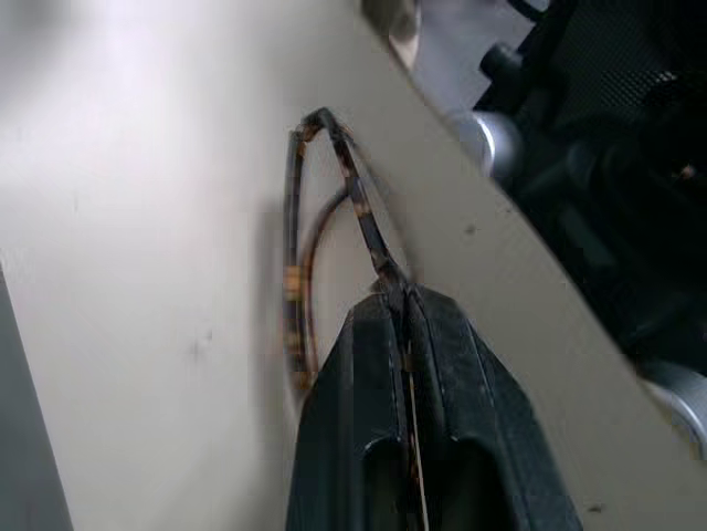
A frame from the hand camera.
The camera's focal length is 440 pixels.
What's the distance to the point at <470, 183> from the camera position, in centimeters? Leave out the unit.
16.2
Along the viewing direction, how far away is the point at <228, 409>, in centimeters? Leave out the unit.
11.1
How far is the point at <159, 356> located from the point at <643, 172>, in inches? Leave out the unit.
9.8
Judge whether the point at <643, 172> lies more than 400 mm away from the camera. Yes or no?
No
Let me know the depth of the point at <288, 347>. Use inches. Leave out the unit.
4.8
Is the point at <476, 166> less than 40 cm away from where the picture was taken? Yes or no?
Yes
